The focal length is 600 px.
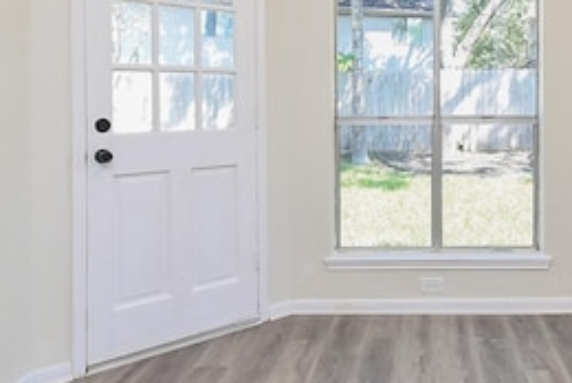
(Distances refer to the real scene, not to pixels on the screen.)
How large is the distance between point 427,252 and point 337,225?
54 cm

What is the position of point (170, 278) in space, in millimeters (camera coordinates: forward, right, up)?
(3195, -501, -385)

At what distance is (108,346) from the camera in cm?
307

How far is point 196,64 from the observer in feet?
10.2

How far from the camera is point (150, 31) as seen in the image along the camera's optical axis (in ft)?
9.77

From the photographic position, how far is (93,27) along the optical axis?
2844 mm

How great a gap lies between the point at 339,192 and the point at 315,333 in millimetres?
777

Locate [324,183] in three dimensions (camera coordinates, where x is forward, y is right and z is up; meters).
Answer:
(3.45, 0.24, 0.05)

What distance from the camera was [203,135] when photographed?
3172 millimetres

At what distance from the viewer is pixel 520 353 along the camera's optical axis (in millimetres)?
2758

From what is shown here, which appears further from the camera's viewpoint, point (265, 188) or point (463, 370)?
point (265, 188)

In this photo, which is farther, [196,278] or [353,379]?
[196,278]

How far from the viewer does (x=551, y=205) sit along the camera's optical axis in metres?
3.15

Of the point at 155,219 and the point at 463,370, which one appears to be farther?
the point at 155,219

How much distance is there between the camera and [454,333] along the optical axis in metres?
3.05

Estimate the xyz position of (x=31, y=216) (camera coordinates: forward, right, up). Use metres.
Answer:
(2.87, -0.99, -0.07)

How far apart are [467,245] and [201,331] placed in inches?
57.4

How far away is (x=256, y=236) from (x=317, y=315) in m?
0.56

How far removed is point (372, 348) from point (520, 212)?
3.69 feet

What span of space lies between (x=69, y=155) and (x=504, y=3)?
2295mm

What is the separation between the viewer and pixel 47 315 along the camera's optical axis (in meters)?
2.96
